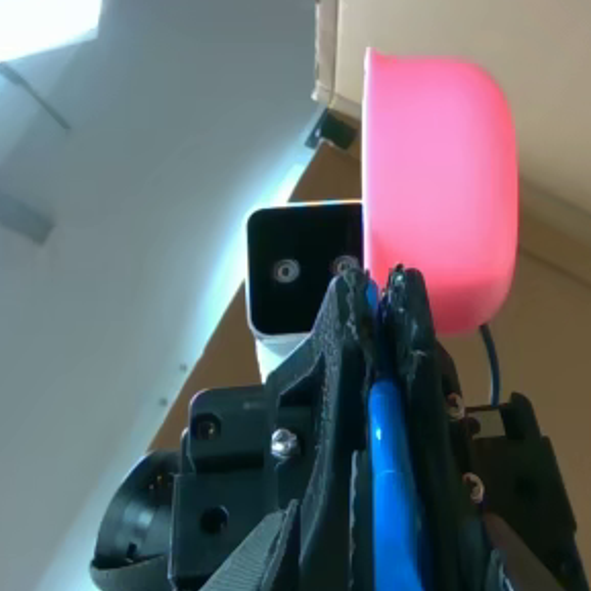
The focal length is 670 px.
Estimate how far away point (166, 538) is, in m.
0.231
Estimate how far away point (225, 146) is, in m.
2.610
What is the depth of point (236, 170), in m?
2.592
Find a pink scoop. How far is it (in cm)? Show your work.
Pixel: (440, 178)
Opposite edges: (362, 191), (516, 191)
Span in pixels = 516 − 362 = 154 px
Physical span ≈ 3.4 cm
Distance = focal length × physical span / span in pixels = 670 × 3.4 / 154 = 14.8 cm
